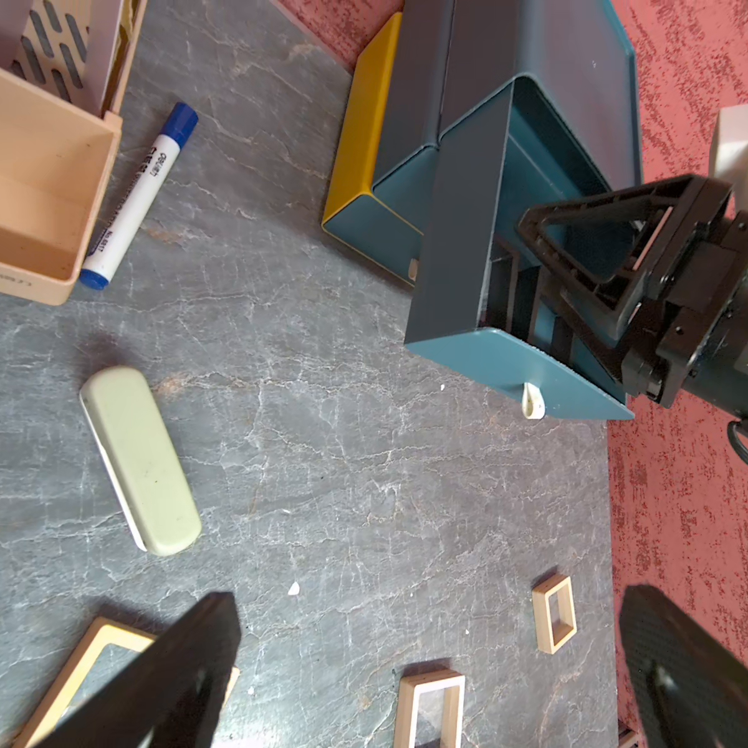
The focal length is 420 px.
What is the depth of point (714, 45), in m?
0.426
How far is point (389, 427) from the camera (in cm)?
41.8
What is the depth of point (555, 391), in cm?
28.6
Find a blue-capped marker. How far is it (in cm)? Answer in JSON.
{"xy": [108, 250], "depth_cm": 25.9}
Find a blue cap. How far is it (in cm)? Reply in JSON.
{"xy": [183, 118], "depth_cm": 30.4}
